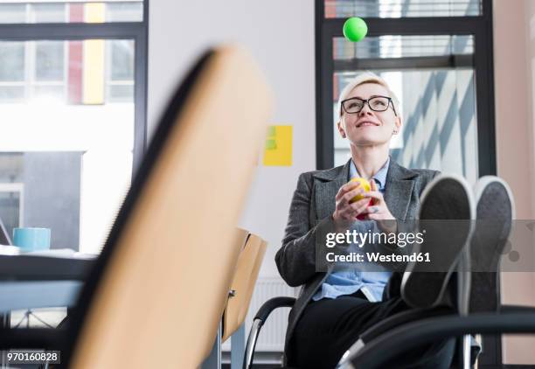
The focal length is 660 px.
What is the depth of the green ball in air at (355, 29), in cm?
402.3
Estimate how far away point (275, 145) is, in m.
4.21
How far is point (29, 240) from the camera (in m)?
1.93
